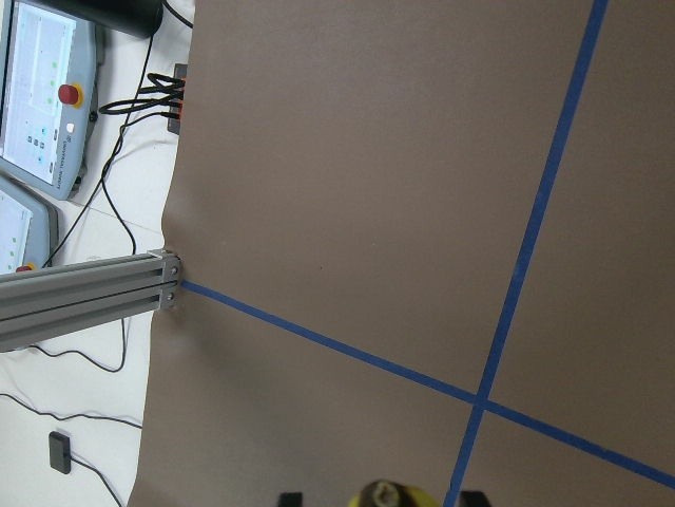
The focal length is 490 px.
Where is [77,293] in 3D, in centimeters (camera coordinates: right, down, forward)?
(-25.3, 4.0, 47.2)

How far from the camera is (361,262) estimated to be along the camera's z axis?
1.577ft

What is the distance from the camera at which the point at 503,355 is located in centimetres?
42.9

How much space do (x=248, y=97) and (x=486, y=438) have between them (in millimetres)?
413

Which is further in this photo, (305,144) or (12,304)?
(305,144)

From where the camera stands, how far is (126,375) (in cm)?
81.8

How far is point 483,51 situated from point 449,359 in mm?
272

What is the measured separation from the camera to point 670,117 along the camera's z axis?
1.166 feet

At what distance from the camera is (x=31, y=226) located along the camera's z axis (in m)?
0.84

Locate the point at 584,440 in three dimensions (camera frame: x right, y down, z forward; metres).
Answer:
(0.207, 0.159, 0.407)

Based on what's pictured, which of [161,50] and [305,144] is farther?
[161,50]

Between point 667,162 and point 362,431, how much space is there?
1.191 ft

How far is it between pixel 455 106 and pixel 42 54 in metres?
0.69

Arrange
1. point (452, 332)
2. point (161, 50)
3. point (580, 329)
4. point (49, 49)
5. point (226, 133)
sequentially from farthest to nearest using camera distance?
1. point (49, 49)
2. point (161, 50)
3. point (226, 133)
4. point (452, 332)
5. point (580, 329)

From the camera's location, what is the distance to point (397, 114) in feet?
1.47

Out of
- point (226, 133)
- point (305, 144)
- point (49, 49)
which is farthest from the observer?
point (49, 49)

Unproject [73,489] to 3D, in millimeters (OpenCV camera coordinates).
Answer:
(-506, 454, 926)

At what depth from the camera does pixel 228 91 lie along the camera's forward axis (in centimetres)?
52.7

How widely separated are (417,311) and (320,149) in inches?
7.29

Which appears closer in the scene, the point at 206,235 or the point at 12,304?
the point at 12,304

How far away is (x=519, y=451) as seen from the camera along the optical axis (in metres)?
0.43

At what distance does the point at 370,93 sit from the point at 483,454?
35.1 centimetres

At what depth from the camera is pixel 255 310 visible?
21.45 inches
